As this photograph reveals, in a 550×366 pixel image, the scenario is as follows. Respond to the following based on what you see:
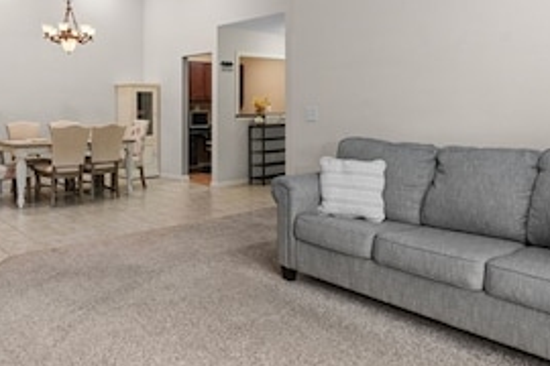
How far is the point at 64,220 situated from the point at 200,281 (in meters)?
2.23

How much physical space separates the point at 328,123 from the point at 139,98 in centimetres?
441

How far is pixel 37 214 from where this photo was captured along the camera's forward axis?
17.1ft

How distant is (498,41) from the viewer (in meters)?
3.66

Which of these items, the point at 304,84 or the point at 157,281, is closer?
the point at 157,281

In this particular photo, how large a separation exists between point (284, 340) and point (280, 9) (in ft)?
14.8

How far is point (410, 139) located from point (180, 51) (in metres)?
4.62

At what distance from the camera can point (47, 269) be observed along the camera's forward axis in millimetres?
3552

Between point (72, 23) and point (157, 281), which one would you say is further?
point (72, 23)

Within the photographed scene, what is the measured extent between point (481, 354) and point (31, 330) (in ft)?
7.41

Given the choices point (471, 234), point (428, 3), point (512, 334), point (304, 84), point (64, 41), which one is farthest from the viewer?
point (64, 41)

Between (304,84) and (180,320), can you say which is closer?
(180,320)

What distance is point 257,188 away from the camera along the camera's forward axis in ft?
24.3

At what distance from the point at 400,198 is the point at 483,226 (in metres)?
0.51

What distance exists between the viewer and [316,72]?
180 inches

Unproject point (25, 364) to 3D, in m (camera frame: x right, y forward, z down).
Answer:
(-1.16, 2.32, 0.82)

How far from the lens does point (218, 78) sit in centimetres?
705

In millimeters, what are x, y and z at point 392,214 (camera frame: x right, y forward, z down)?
(723, 3484, 168)

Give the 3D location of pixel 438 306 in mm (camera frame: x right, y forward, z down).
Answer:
(811, 2888, 600)

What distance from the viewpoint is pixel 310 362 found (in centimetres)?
255

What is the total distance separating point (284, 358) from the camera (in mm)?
2565

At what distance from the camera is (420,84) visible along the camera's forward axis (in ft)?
13.2

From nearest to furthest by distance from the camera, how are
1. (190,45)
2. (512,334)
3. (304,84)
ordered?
(512,334), (304,84), (190,45)
